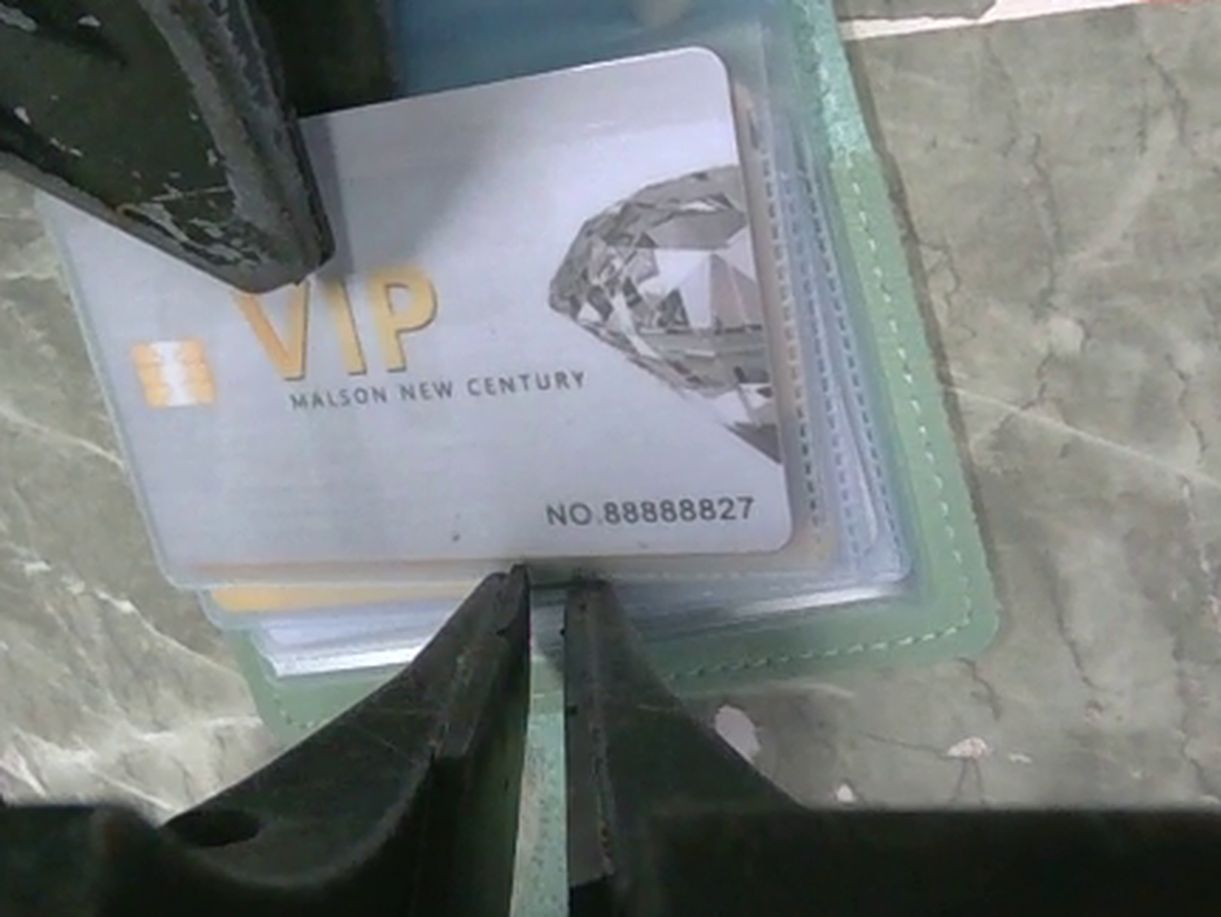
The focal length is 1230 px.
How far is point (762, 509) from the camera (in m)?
0.134
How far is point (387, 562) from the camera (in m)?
0.154
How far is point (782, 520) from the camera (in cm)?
13.4
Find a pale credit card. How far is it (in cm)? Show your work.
Position in the image: (494, 399)
Edge pixels: (388, 105), (467, 563)
Apparent size = √((467 - 388)² + (563 - 105)²) = 465 px
Physical size ≈ 5.4 cm
Distance = focal length × physical size / apparent size = 1230 × 5.4 / 465 = 14.3 cm
